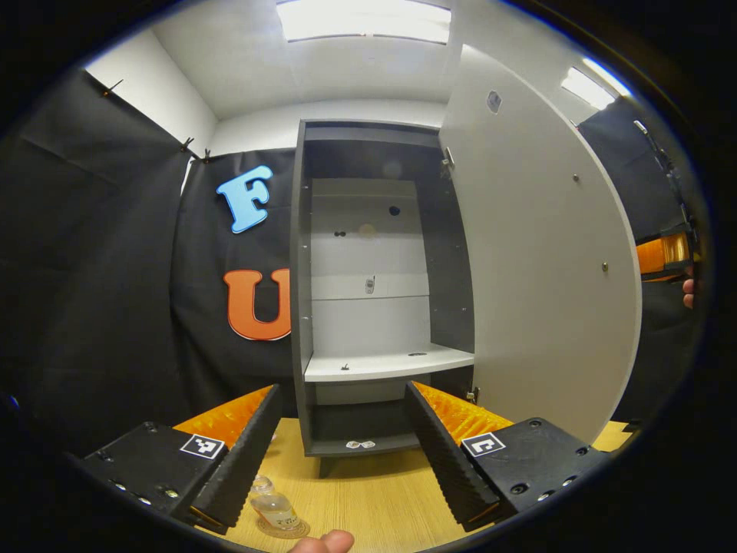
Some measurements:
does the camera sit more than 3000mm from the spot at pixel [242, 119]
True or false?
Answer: false
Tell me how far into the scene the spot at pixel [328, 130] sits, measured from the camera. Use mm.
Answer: roughly 487mm
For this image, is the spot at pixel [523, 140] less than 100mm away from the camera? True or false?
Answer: false
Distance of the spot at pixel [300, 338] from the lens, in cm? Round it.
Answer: roughly 39cm
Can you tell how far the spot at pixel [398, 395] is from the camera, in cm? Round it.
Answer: roughly 62cm
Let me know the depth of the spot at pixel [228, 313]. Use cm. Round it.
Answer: roughly 76cm
